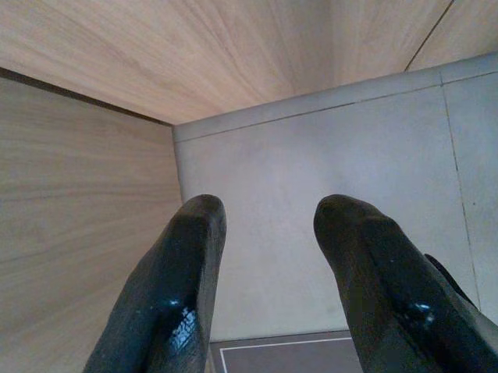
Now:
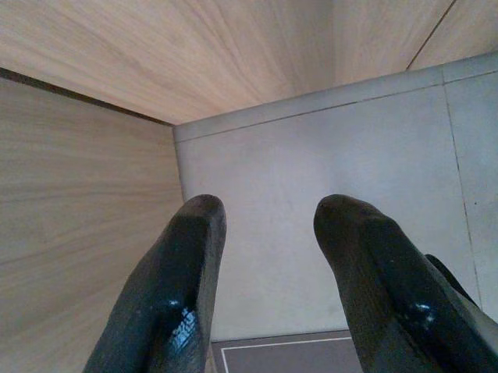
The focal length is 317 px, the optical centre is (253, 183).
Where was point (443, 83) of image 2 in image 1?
[442, 83]
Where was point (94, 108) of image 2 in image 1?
[93, 108]
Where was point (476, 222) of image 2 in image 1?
[475, 223]
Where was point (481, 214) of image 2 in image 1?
[480, 215]
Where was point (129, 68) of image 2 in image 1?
[127, 67]
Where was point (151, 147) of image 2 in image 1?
[150, 147]
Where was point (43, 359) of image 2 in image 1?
[41, 358]
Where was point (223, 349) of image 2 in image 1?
[222, 350]
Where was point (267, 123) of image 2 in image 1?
[266, 124]
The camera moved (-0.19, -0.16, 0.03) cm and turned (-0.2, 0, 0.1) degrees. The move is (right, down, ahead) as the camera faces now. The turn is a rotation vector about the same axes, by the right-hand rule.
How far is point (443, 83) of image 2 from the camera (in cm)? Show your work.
In image 1: (442, 83)
Lens distortion: small
With the camera's turn undone = (442, 83) rotated by (0.2, 0, -0.1) degrees = (442, 81)
Disparity in y = 81 - 83 = -2 px, too small to triangulate
Depth ≈ 62.4 cm
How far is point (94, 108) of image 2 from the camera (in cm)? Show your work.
In image 1: (93, 108)
Lens distortion: small
With the camera's turn undone = (93, 108) rotated by (0.2, 0, -0.1) degrees = (93, 107)
Disparity in x = 93 - 94 = -1 px, too small to triangulate
Depth ≈ 49.7 cm
